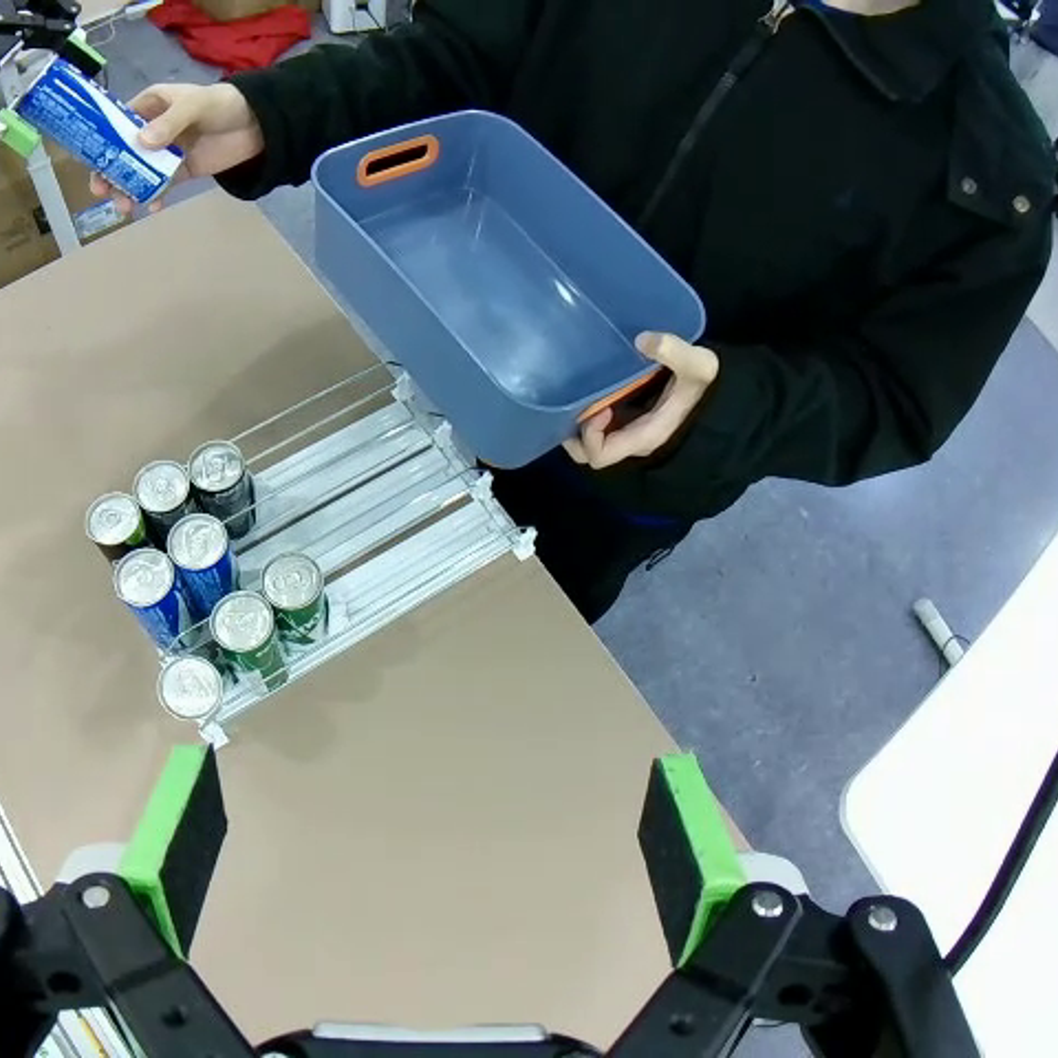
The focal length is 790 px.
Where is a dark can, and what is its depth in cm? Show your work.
Pixel: (223, 483)
Edges: (197, 500), (253, 479)
Size in the image = √((253 − 197)² + (500 − 479)²) = 60 px
Actual size ≈ 5.5 cm
Distance = focal length × actual size / size in the image = 790 × 5.5 / 60 = 72.4 cm
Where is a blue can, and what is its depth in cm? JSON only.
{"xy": [91, 122], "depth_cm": 46.9}
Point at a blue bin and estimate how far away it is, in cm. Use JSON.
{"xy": [497, 276], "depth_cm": 64.6}
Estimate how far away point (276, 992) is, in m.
0.630
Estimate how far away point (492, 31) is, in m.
0.618
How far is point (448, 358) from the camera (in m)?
0.537
